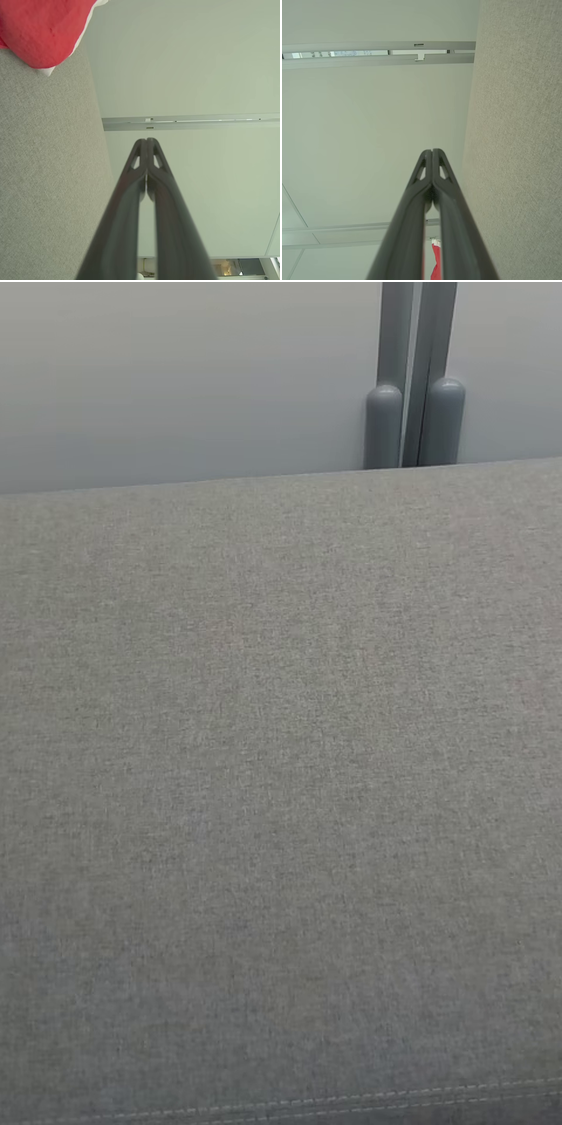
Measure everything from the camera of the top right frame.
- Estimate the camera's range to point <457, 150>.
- ~96.4 cm
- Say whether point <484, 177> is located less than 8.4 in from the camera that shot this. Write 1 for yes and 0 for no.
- 0
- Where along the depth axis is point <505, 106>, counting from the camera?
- ~26.6 cm
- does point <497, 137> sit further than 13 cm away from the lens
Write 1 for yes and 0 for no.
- 1
